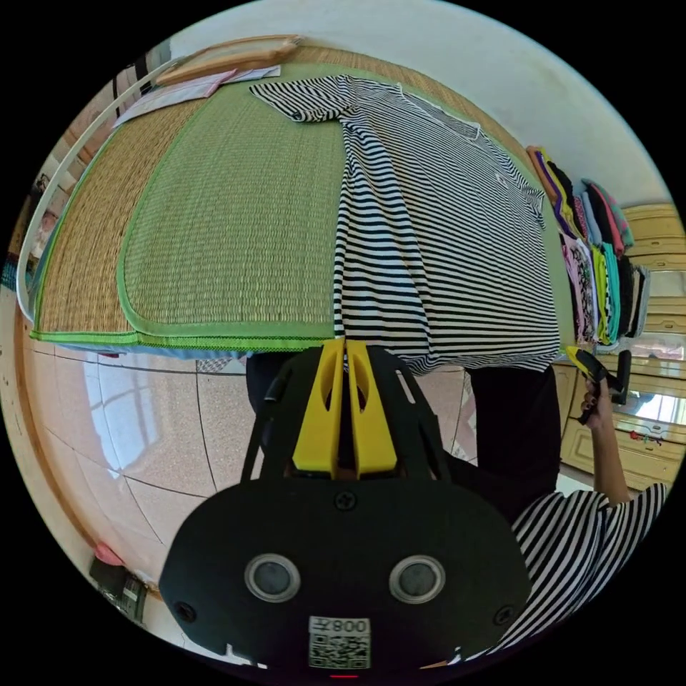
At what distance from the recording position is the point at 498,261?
0.287m

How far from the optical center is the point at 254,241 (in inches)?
6.87

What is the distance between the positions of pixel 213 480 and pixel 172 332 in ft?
2.834

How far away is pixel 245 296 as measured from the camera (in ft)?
0.569

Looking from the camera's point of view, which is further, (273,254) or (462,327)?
(462,327)

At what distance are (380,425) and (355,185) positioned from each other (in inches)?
10.38

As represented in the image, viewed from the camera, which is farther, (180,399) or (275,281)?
(180,399)

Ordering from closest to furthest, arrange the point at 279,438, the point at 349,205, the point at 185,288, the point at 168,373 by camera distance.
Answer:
1. the point at 279,438
2. the point at 185,288
3. the point at 349,205
4. the point at 168,373

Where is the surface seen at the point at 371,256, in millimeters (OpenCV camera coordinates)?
(28, -102, 207)

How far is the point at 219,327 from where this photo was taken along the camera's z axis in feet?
0.551

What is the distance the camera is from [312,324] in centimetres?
19.1

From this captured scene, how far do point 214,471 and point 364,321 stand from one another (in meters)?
0.913

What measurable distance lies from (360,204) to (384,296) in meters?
0.118

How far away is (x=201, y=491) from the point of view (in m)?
0.631

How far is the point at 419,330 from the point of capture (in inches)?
8.59

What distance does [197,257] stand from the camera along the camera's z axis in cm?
15.8

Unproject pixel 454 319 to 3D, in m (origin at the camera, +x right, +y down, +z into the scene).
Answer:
(0.141, -0.041, 0.241)

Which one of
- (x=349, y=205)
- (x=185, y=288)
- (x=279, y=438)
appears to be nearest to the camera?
(x=279, y=438)

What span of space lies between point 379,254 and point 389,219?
56mm

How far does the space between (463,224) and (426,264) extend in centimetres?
13.8

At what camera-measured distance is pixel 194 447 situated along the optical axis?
24.61 inches

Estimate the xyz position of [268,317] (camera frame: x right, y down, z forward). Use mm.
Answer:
(-73, -31, 179)

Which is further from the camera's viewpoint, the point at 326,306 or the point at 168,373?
the point at 168,373
